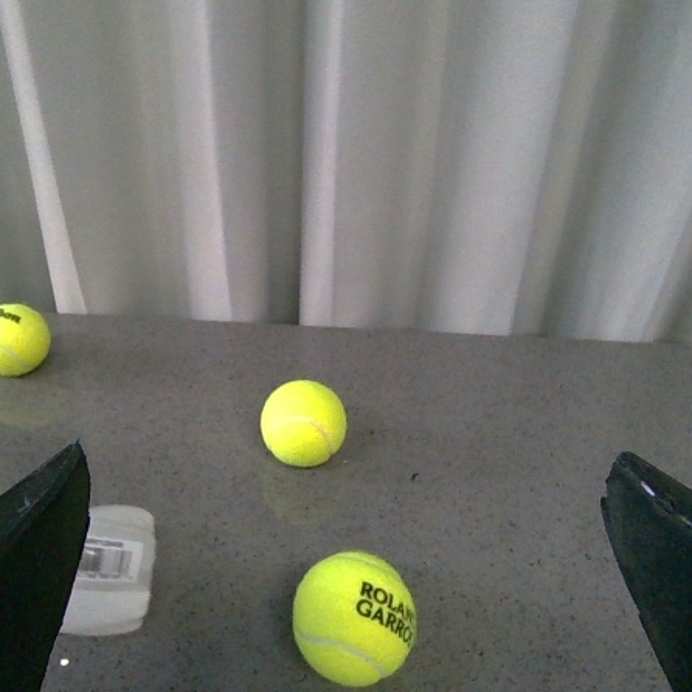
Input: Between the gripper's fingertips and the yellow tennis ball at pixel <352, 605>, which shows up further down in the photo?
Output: The yellow tennis ball at pixel <352, 605>.
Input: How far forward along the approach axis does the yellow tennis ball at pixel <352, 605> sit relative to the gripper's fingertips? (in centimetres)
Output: Around 12.7 cm.
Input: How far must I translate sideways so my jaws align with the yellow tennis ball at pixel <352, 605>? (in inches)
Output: Right 1.0 in.
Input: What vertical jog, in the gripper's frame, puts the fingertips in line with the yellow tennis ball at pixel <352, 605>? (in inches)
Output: Down 8.4 in.
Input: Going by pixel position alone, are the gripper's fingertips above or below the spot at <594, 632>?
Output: Above.
